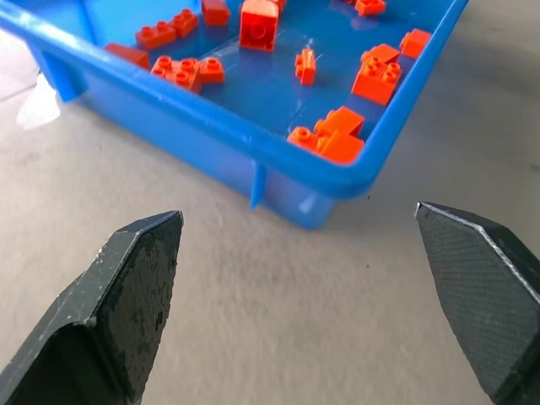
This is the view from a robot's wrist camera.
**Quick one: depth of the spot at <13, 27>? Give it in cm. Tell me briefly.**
That's 17.2 centimetres.

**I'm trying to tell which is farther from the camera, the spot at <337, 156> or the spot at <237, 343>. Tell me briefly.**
That would be the spot at <337, 156>.

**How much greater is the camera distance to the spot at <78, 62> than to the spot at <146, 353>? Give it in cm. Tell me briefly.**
About 9.0 centimetres further away.

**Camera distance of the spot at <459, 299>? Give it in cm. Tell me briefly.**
It's roughly 7.9 centimetres from the lens.

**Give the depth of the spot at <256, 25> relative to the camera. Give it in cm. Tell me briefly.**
The spot at <256, 25> sits about 27.3 centimetres away.

